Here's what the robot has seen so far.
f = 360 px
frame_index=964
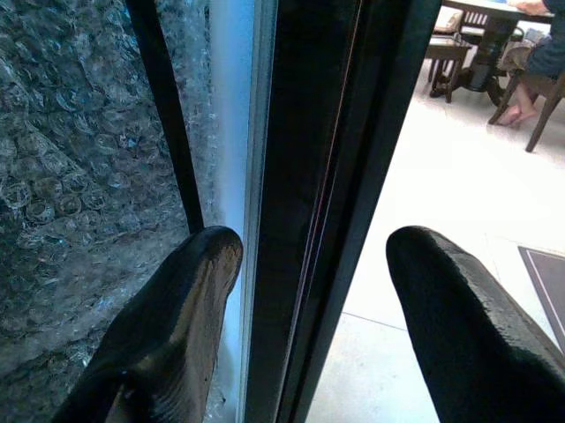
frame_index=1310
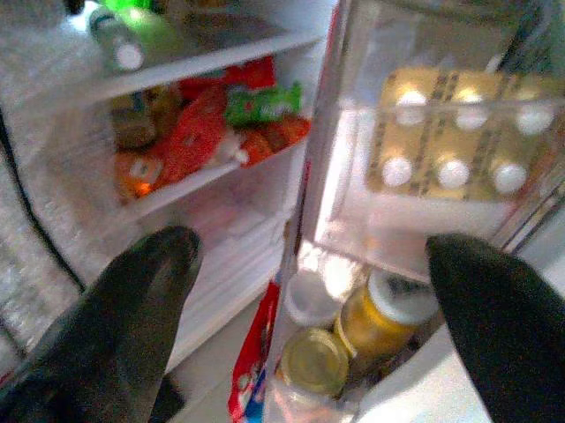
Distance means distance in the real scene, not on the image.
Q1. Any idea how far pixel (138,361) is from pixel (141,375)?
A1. approx. 0.4 cm

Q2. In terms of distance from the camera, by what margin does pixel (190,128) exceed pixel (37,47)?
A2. approx. 29.9 cm

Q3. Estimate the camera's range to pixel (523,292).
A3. approx. 6.8 cm

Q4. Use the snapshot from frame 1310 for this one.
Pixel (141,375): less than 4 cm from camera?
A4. no

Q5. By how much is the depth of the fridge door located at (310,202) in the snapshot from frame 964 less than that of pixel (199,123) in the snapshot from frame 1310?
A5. 45.6 cm

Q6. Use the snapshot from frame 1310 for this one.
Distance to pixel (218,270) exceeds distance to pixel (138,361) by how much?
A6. approx. 77.5 cm

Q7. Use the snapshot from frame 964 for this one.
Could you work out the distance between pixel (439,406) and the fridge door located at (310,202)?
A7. approx. 9.1 cm

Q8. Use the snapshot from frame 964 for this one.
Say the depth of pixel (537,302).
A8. approx. 110.2 cm

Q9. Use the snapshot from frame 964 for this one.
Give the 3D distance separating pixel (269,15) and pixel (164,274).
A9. approx. 8.0 cm

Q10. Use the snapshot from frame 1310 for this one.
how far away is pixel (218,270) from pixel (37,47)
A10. approx. 61.2 cm

